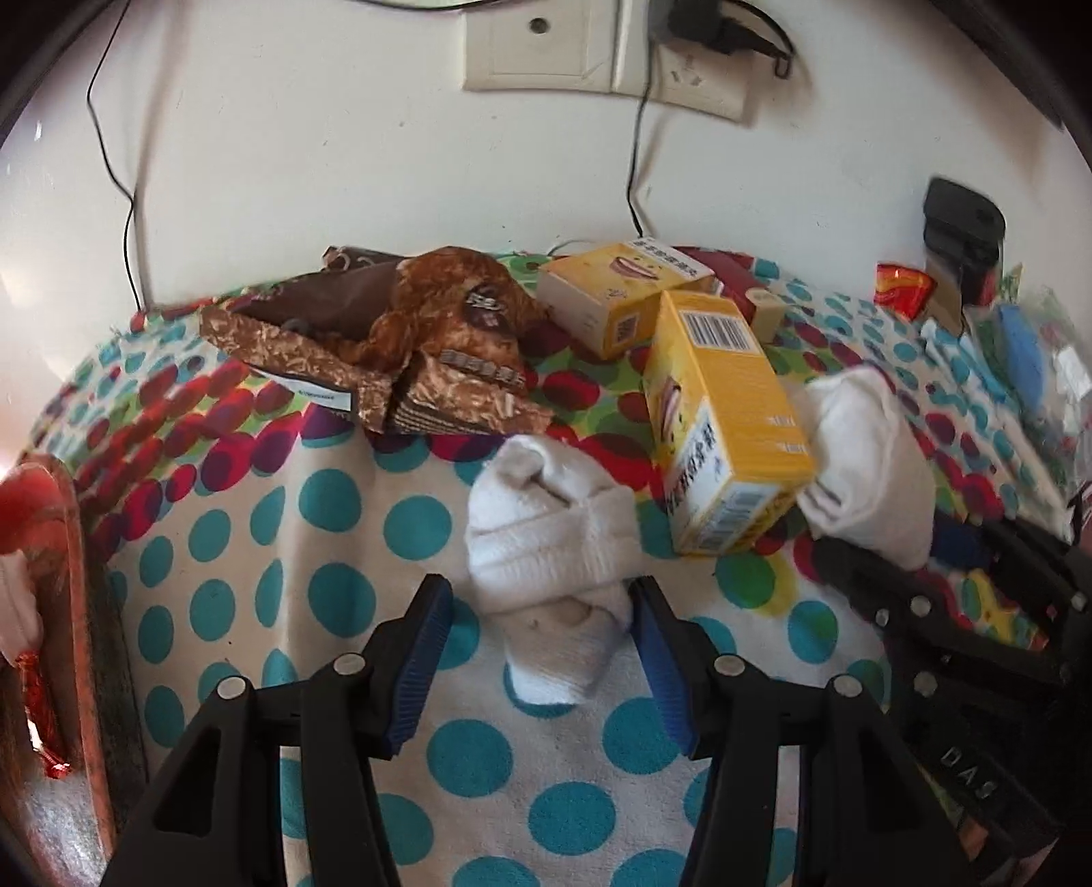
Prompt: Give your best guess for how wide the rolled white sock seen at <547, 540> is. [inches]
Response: approx. 1.8 in

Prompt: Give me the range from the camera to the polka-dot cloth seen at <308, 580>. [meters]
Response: approx. 0.113 m

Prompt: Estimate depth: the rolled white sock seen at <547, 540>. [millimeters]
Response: approx. 103 mm

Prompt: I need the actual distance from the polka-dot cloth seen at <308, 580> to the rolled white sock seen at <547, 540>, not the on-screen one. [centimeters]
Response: approx. 7.6 cm

